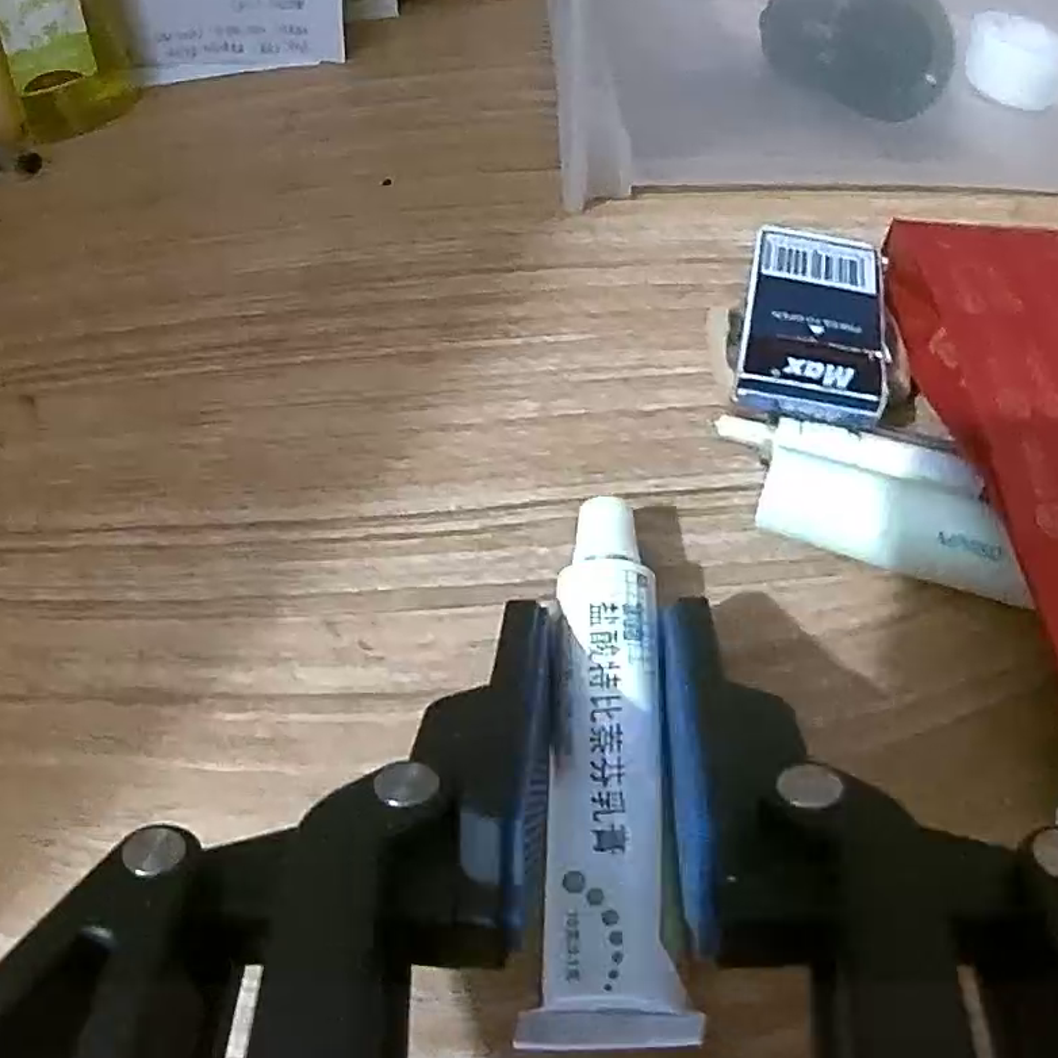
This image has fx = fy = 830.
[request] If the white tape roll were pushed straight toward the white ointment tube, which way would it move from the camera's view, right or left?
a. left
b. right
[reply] a.
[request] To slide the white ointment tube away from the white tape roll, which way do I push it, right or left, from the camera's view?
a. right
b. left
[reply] b.
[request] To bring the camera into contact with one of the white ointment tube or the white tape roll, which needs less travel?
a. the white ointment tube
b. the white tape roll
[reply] a.
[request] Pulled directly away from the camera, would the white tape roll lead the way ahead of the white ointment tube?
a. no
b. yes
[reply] b.
